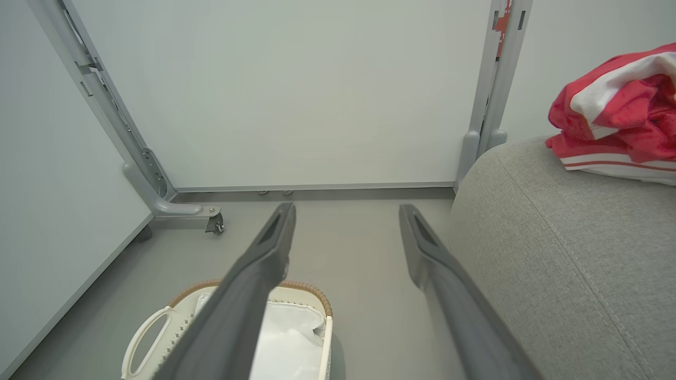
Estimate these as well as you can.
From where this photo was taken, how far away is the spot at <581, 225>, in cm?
Approximately 26.0 cm.
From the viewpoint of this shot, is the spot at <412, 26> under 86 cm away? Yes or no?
yes
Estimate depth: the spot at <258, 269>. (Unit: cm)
I'd estimate 7.7 cm.
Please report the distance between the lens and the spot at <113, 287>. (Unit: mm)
About 690 mm from the camera.
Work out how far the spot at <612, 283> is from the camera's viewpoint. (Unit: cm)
It's about 21.2 cm away.
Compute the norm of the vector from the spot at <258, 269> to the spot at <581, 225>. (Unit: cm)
Just about 33.1 cm.
